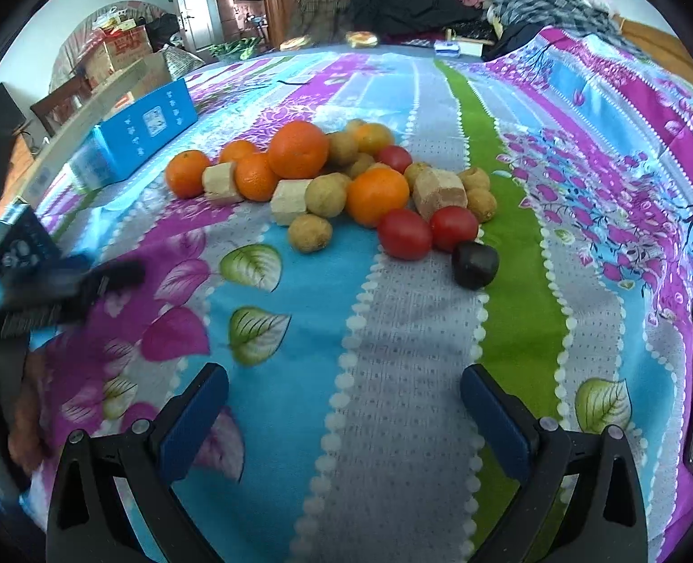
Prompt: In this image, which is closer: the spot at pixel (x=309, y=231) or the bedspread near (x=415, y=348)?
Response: The bedspread near (x=415, y=348).

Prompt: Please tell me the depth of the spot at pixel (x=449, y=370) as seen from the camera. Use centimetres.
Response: Approximately 10.5cm.

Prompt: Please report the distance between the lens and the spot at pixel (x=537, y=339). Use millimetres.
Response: Approximately 108mm.

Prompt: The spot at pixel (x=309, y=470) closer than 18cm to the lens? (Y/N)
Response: Y.

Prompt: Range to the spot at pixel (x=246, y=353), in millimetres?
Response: Approximately 115mm.

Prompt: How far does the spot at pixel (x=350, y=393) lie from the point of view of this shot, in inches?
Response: Approximately 4.0in.

